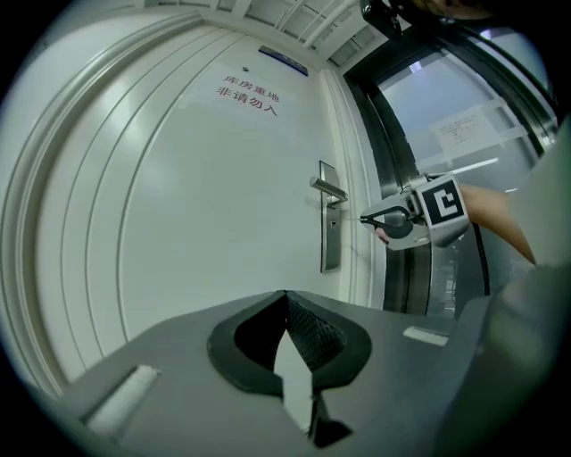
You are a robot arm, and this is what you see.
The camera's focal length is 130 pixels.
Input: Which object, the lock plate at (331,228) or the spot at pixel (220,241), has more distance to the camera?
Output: the lock plate at (331,228)
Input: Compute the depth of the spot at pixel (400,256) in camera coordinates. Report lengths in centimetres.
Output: roughly 45.6 cm
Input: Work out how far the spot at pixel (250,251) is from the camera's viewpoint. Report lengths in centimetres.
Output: roughly 24.1 cm
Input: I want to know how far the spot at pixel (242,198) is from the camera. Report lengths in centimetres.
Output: roughly 24.5 cm
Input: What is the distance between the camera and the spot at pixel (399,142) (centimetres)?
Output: roughly 53.8 cm
